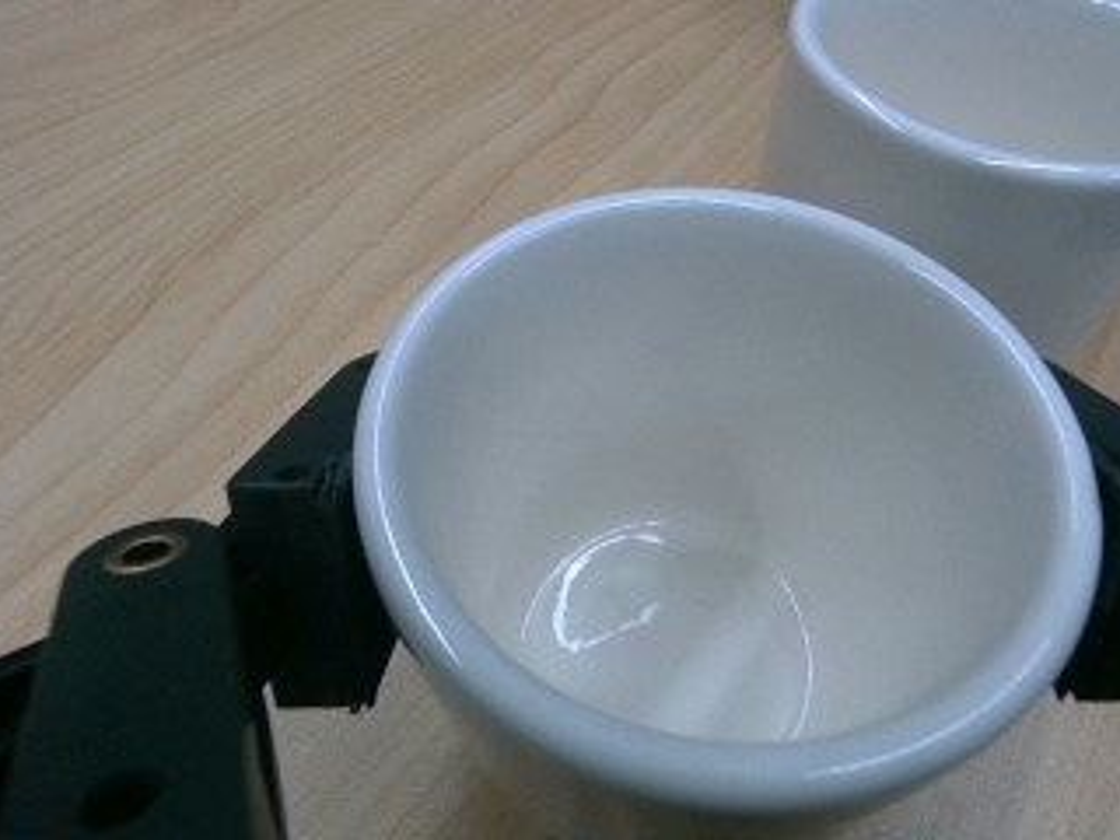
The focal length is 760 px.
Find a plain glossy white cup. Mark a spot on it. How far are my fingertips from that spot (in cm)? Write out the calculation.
Where the fingertips would meet: at (678, 387), depth ≈ 10.8 cm
Plain glossy white cup: at (729, 498), depth ≈ 10.9 cm
Ahead = object depth - fingertip depth = 10.9 - 10.8 = 0.1 cm
Right of the fingertips ≈ 0.7 cm
Down from the fingertips ≈ 1.6 cm
Total distance = sqrt(ahead^2 + right^2 + down^2) = sqrt(0.1^2 + 0.7^2 + 1.6^2) = 1.7 cm
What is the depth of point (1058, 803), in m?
0.115
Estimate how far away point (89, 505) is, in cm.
13.4
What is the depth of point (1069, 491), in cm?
6.8
